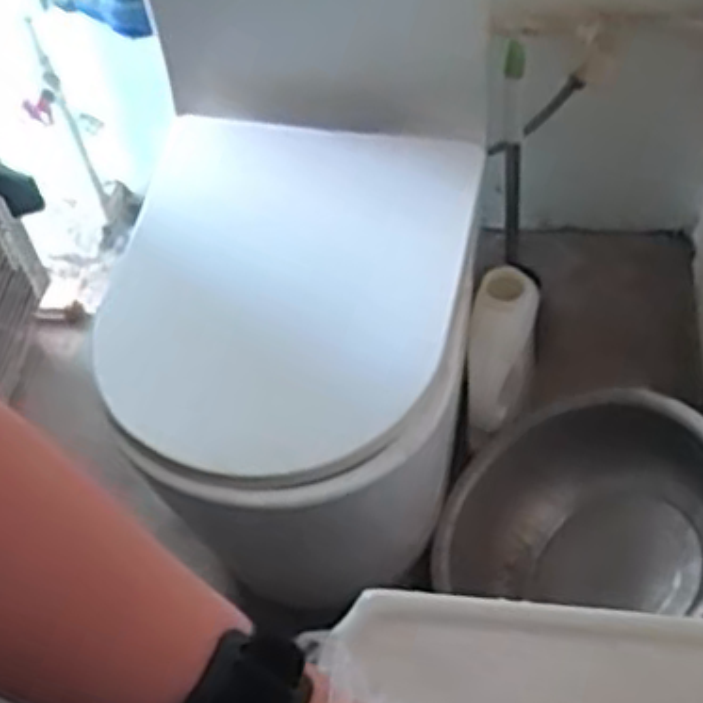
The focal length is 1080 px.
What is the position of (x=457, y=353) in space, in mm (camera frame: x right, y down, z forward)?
(115, 3, 1156)

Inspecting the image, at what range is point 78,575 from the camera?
321mm

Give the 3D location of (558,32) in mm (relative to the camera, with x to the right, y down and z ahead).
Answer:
(260, -394, 1362)

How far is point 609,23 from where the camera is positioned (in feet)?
4.458

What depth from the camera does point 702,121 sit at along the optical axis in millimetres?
1507

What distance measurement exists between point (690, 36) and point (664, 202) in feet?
1.100

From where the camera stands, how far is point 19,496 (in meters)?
0.316

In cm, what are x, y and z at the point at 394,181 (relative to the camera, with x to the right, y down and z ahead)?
(4.9, -18.3, 119.1)

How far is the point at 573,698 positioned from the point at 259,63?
1069 mm

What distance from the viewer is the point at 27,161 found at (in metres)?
1.671

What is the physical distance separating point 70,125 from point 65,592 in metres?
1.431

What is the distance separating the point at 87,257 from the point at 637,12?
36.95 inches

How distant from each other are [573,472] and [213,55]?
673 mm

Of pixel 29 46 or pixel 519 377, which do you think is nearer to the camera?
pixel 519 377

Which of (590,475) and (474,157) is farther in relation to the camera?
(590,475)

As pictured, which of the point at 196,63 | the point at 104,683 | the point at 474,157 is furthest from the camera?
the point at 196,63

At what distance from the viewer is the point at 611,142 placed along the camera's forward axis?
5.256 feet

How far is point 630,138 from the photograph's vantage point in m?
1.576

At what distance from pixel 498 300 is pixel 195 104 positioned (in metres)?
0.429

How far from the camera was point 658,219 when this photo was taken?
170.4 cm

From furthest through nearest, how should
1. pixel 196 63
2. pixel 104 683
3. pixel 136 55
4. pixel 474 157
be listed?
pixel 136 55, pixel 196 63, pixel 474 157, pixel 104 683

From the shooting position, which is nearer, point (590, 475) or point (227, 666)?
point (227, 666)

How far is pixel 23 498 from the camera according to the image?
0.316 meters
